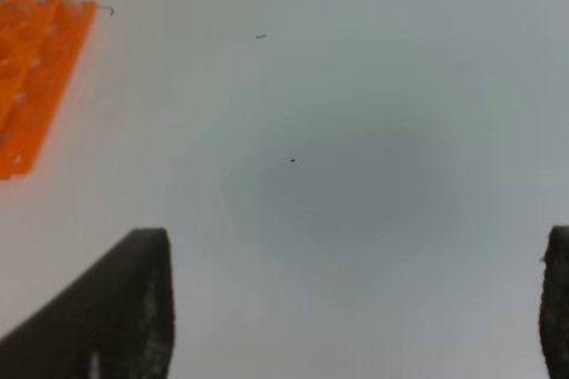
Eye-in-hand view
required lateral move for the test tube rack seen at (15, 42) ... Left
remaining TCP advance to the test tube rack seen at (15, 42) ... 33.3 cm
